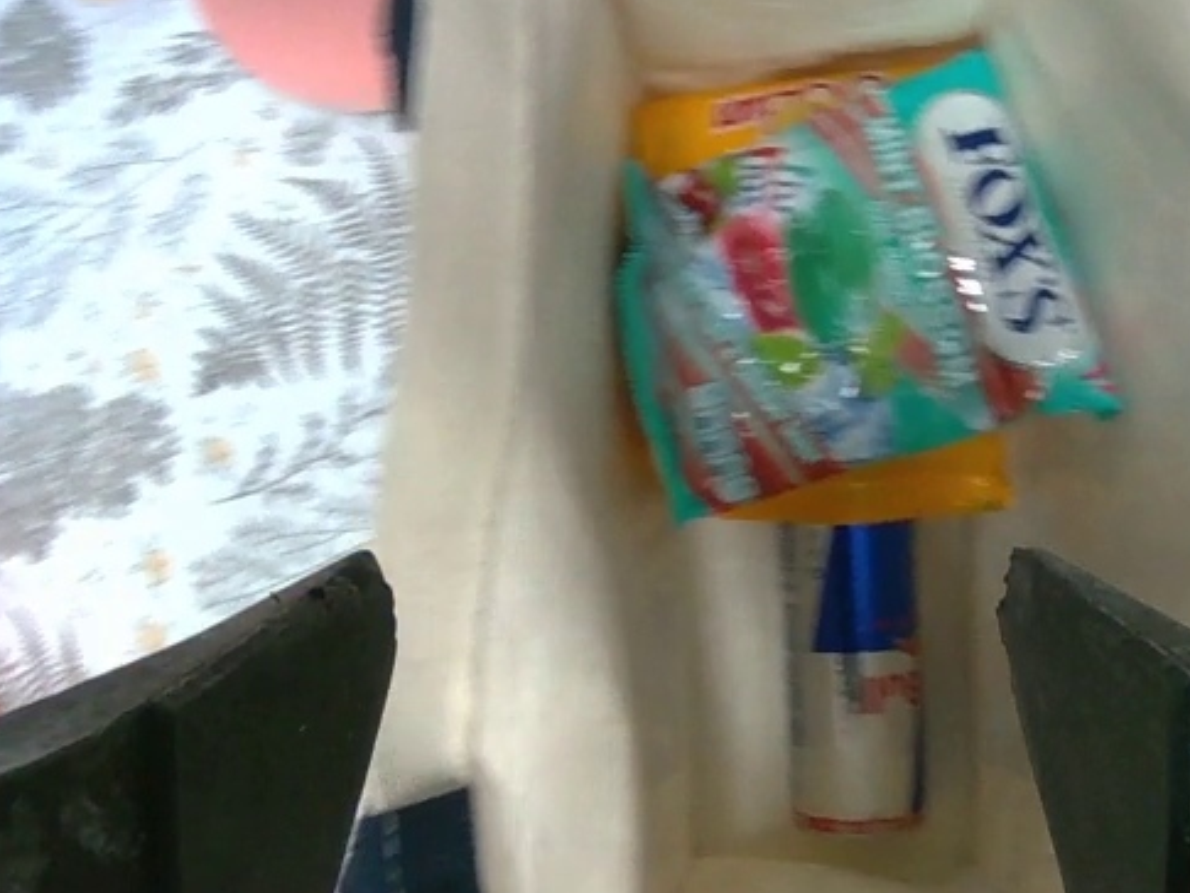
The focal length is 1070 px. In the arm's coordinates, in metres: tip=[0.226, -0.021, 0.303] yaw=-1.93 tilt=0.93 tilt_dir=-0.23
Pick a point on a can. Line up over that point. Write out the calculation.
Can: pixel (859, 678)
Going straight down, the gripper lands at: (815, 513)
Gap right in the image ≈ 0.014 m
Gap up in the image ≈ -0.069 m
Image right, in the arm's axes = (cos(yaw), sin(yaw)) = (cos(-1.93), sin(-1.93)) = (-0.352, -0.936)
Image up, in the arm's axes = (-sin(yaw), cos(yaw)) = (0.936, -0.352)
Move = gap right × image right + gap up × image up = 0.014 × (-0.352, -0.936) + (-0.069) × (0.936, -0.352) = (-0.070, 0.011) m
New position = tip + move = (0.226, -0.021) + (-0.070, 0.011) = (0.156, -0.010) m
Distance to move = √((-0.070)² + 0.011²) = 0.071 m
Lined up already (within 0.02 m)? 0.071 ≥ 0.02, so no
